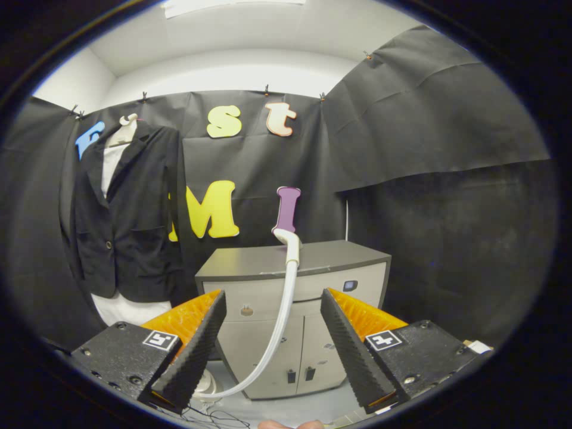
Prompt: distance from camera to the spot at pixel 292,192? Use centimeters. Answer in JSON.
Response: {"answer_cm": 101}

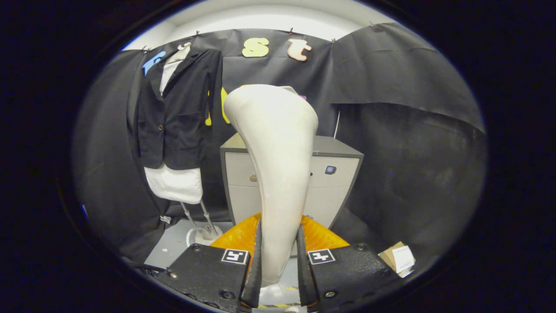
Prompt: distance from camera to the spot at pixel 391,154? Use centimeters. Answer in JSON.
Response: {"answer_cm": 52}

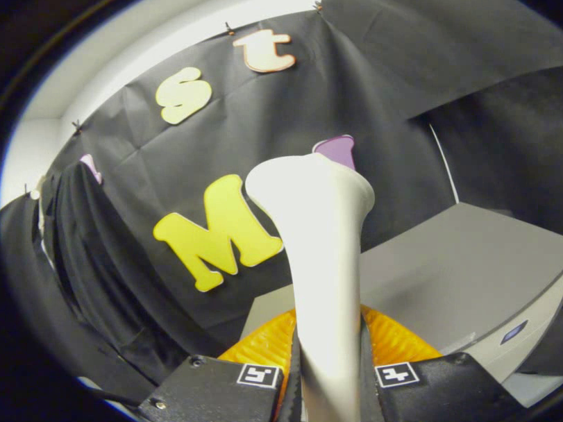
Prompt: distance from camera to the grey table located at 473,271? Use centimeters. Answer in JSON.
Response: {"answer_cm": 20}

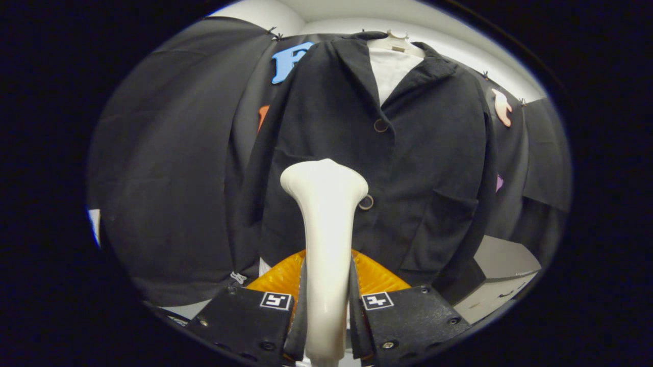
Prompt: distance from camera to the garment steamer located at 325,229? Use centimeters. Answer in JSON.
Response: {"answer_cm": 12}

